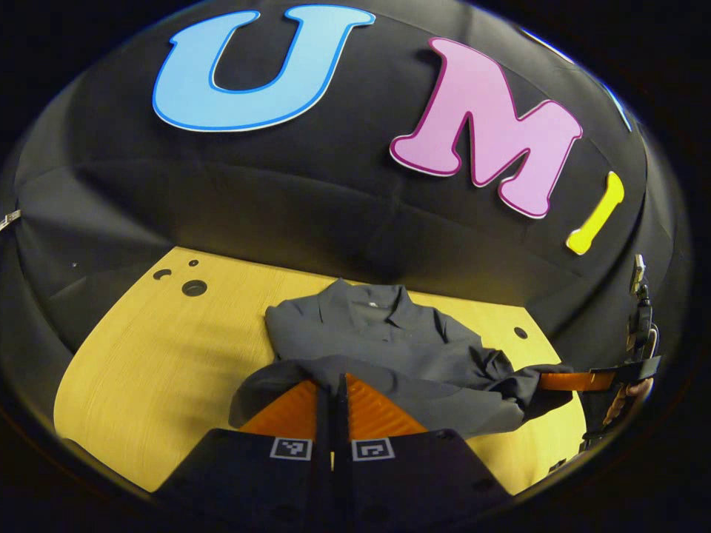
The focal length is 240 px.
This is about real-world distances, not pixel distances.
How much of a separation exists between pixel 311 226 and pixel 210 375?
1.077 ft

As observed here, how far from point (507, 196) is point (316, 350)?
1.447ft

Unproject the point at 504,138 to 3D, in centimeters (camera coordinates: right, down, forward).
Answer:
(24.4, -22.9, 27.0)

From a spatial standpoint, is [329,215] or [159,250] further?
[159,250]

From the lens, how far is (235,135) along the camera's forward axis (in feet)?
0.86

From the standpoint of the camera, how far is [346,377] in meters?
0.13

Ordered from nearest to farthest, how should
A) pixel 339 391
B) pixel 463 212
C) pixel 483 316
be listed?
pixel 339 391
pixel 463 212
pixel 483 316

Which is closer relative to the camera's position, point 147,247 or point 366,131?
point 366,131

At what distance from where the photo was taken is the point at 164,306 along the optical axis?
34.0 centimetres

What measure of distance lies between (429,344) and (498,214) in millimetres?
317

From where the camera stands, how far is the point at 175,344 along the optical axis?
0.28 metres

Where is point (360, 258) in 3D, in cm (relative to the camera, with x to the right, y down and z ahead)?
(1.0, -1.8, 48.4)

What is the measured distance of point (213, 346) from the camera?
31.0cm

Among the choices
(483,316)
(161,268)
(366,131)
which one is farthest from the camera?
(483,316)

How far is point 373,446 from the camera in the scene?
6.0cm

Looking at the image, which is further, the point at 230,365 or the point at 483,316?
the point at 483,316

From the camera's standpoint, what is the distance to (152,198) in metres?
0.33

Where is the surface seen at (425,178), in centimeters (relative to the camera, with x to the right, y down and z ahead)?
(11.1, -15.5, 33.4)

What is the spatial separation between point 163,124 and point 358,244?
443 mm

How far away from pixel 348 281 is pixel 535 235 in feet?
1.52

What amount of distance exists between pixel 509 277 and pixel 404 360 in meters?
0.39

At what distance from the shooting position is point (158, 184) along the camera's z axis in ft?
1.00

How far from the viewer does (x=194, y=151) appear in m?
0.27
